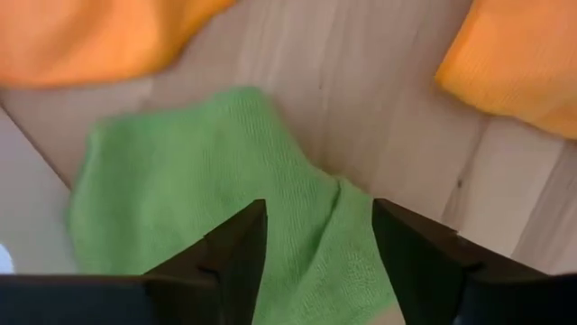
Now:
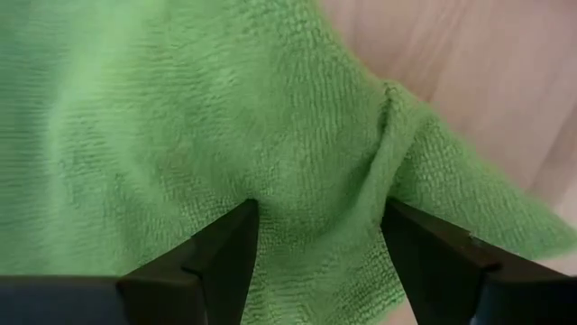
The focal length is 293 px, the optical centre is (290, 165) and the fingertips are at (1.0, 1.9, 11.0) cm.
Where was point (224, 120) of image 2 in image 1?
[240, 199]
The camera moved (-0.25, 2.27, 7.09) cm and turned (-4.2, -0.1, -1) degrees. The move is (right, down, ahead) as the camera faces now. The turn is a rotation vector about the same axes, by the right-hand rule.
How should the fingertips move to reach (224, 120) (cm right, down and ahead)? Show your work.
In image 1: (240, 199)
Lens distortion: small
With the camera's turn undone = (240, 199) rotated by (4.2, 0.1, 1) degrees = (240, 177)
Parallax in y = 177 - 120 = 57 px
Pixels from centre = 177 - 165 = 12 px
Depth = (focal length × move down - pixels from centre × move ahead) / parallax = (293 × 2.27 - 12 × 7.09) / 57 = (665.11 - 85.08) / 57 = 580.03 / 57 = 10.2 cm
Right of the camera = (x - centre x) × depth / focal length = (224 - 290) × 10.2 / 293 = -2.3 cm
Down from the camera = (y - centre y) × depth / focal length = (120 - 165) × 10.2 / 293 = -1.6 cm
Offset = (right, down, depth) - fingertips = (-2.3, -1.6, 10.2) - (1.0, 1.9, 11.0) = (-3.3, -3.5, -0.8) cm
Between the fingers? no
